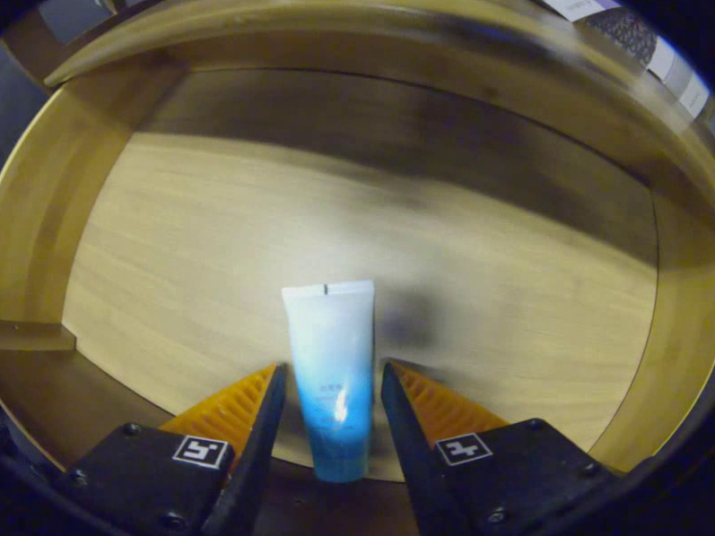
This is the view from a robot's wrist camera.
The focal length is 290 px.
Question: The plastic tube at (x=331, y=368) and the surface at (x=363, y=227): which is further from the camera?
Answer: The surface at (x=363, y=227).

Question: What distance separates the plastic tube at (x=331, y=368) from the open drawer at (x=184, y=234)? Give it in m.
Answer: Approximately 0.130 m.

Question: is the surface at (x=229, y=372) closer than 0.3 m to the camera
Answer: Yes.

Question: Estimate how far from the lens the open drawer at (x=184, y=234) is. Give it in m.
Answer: Approximately 0.159 m.

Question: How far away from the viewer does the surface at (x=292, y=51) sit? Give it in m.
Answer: Approximately 0.163 m.

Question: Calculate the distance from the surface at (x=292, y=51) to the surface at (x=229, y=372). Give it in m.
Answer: Approximately 0.275 m.

